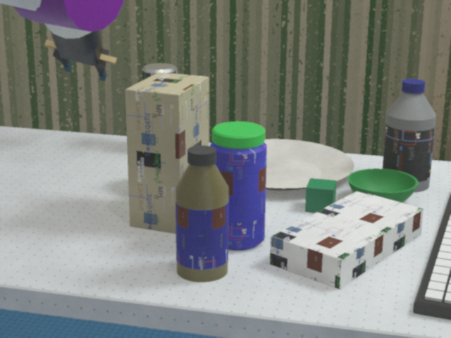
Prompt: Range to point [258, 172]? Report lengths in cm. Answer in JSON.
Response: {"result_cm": 94.6}

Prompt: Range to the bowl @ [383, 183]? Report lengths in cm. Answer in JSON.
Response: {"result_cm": 114.8}

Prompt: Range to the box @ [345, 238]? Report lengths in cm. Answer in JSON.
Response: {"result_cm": 92.5}

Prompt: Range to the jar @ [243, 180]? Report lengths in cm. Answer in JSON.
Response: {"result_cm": 94.0}

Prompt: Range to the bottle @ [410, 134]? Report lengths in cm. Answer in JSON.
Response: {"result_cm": 112.4}

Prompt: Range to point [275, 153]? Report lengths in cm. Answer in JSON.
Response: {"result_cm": 128.1}

